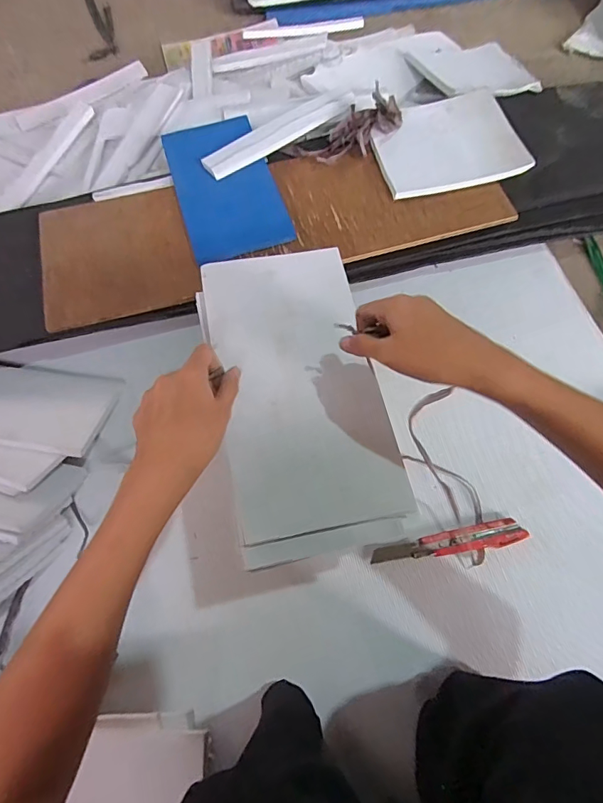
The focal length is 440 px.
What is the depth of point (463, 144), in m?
0.695
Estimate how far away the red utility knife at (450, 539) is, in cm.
56.5
